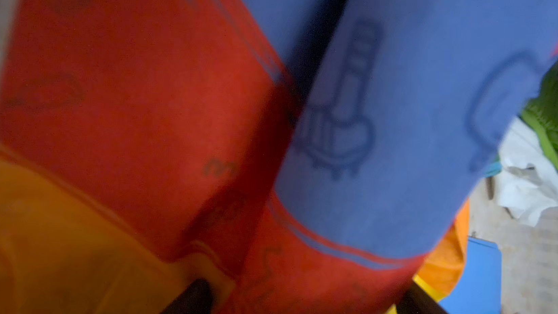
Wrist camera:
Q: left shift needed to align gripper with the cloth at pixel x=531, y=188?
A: No.
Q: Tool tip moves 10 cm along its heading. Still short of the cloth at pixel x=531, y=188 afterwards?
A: Yes.
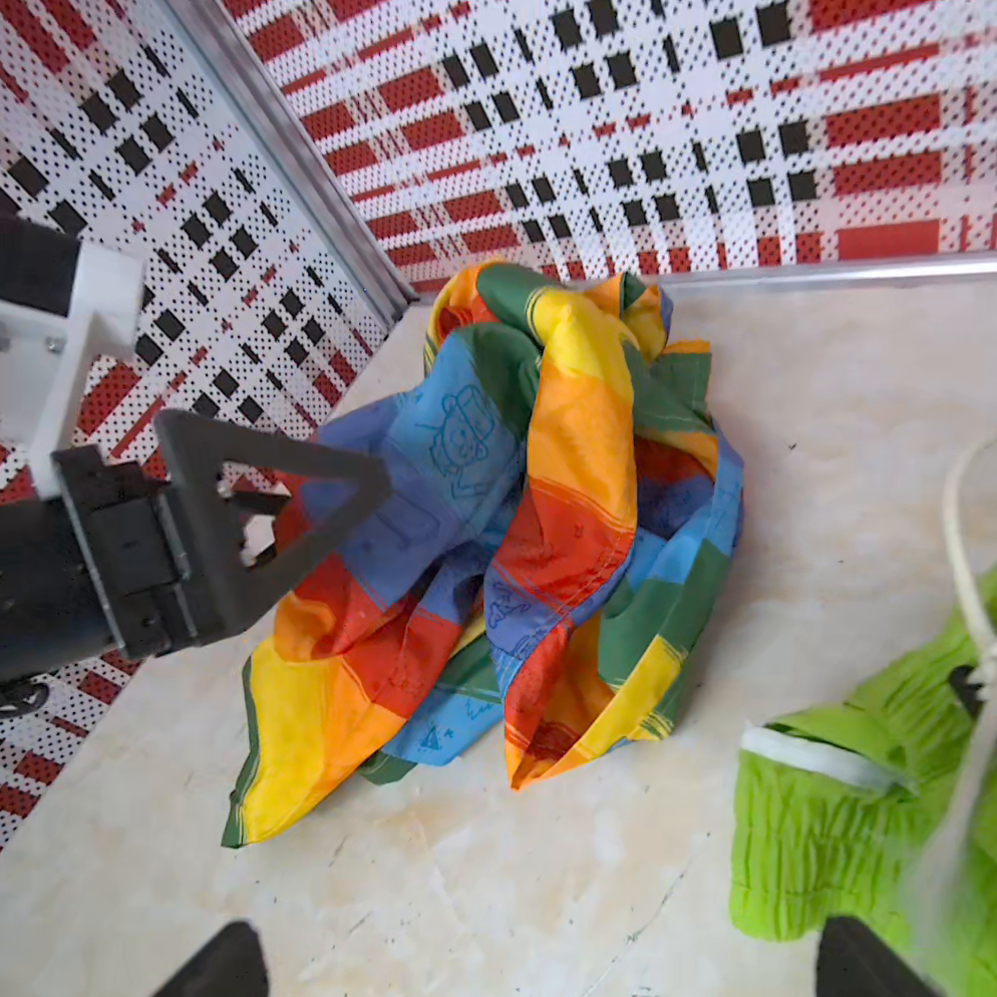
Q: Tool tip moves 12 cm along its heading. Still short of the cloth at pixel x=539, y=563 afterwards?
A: Yes.
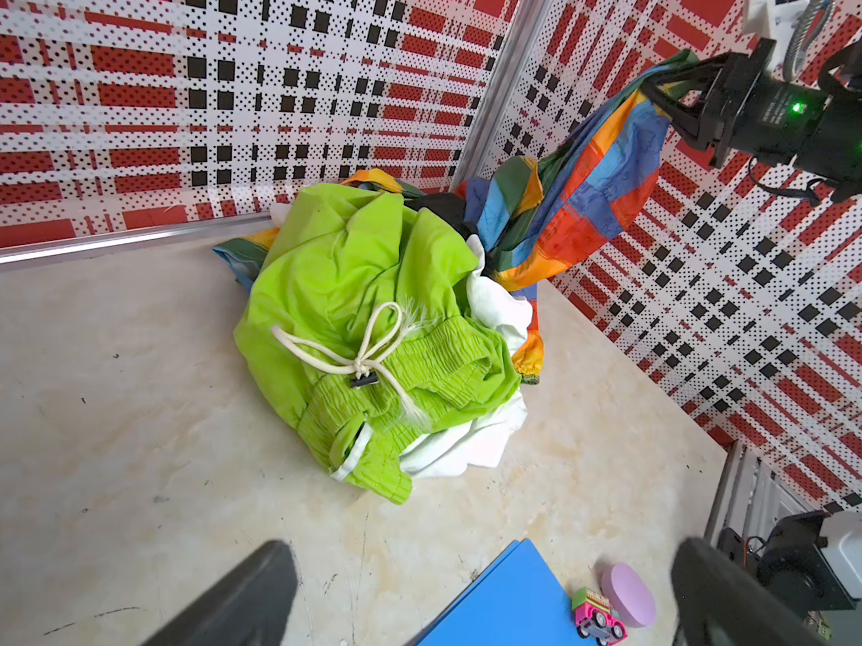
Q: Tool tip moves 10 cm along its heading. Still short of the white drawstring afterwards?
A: Yes.
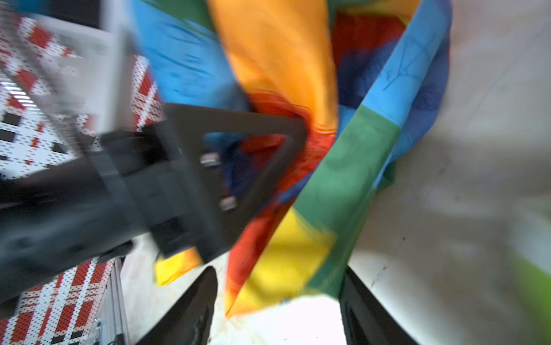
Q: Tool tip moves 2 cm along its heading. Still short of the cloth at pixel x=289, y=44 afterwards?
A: Yes.
